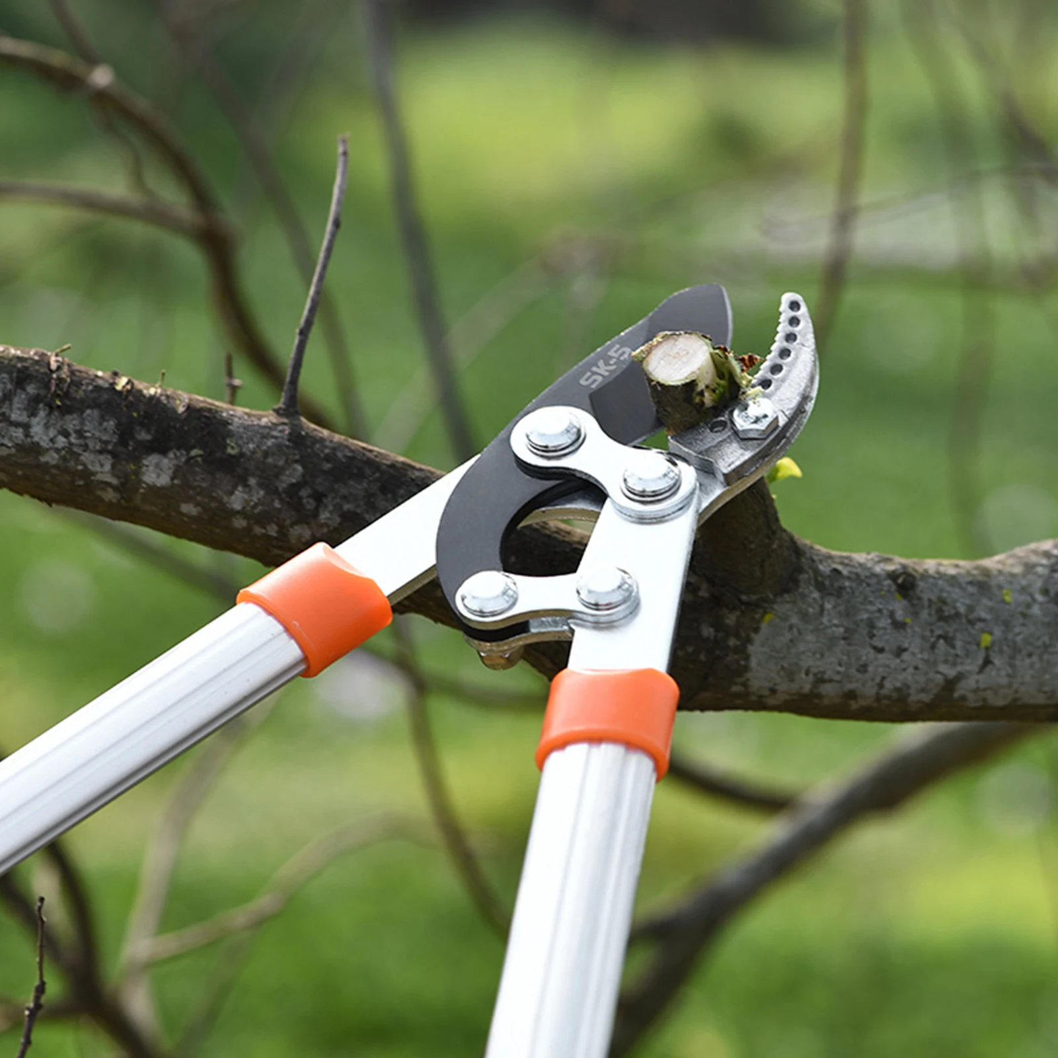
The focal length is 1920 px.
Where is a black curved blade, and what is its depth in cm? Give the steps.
Pixel: (577, 388)
Edges: (437, 575), (713, 283)
Span in the image = √((713 - 437)² + (575 - 283)²) = 402 px
Actual span ≈ 10.3 cm
Distance from the camera = focal length · actual span / span in the image = 1920 · 10.3 / 402 = 49.2 cm
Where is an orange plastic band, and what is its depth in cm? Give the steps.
Pixel: (322, 604)
Edges: (255, 581), (381, 630)
Span in the image = √((381 - 255)² + (630 - 581)²) = 135 px
Actual span ≈ 3.2 cm
Distance from the camera = focal length · actual span / span in the image = 1920 · 3.2 / 135 = 45.5 cm
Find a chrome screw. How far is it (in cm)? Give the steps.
Pixel: (651, 477)
Edges: (621, 488), (679, 468)
Span in the image = √((679 - 621)² + (488 - 468)²) = 61 px
Actual span ≈ 1.5 cm
Distance from the camera = focal length · actual span / span in the image = 1920 · 1.5 / 61 = 47.2 cm
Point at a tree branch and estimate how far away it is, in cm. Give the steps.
Pixel: (315, 286)
Edges: (286, 415), (347, 135)
Span in the image = √((347 - 286)² + (415 - 135)²) = 287 px
Actual span ≈ 7.7 cm
Distance from the camera = focal length · actual span / span in the image = 1920 · 7.7 / 287 = 51.5 cm
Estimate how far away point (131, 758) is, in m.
0.425
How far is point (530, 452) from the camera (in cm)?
48.8
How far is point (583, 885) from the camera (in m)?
0.387
